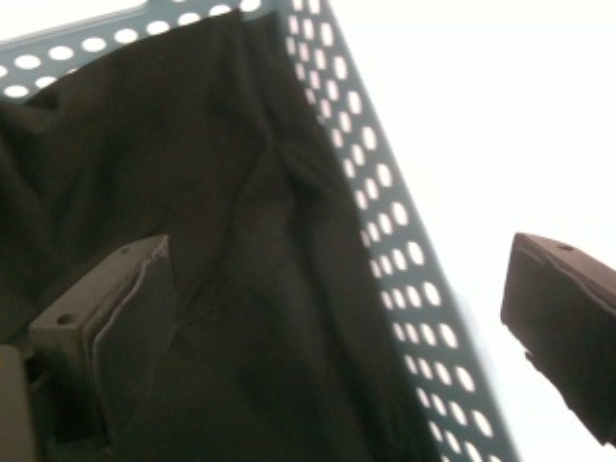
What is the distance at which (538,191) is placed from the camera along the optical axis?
23.5cm

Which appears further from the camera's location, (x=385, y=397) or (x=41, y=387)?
(x=385, y=397)

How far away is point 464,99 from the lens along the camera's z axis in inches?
9.50

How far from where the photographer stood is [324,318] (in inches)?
7.32

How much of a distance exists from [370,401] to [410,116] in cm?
15.2

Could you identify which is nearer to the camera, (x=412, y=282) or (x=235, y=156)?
(x=412, y=282)

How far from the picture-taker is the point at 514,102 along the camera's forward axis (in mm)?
244

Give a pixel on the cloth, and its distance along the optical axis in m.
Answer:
(178,193), 0.191 m

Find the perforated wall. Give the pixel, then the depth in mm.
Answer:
[391,249], 168 mm

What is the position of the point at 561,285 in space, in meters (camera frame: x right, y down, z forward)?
(0.047, 0.010, 0.079)

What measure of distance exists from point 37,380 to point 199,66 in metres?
0.165

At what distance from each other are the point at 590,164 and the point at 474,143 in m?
0.069

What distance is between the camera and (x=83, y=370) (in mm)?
62

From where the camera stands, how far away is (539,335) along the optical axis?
86 millimetres

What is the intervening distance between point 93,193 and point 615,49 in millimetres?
307

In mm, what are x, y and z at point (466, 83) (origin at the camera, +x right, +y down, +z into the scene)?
(92, -85, 243)

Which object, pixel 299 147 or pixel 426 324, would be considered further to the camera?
pixel 299 147

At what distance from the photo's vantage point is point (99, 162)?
187 millimetres

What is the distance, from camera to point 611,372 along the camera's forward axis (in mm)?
68
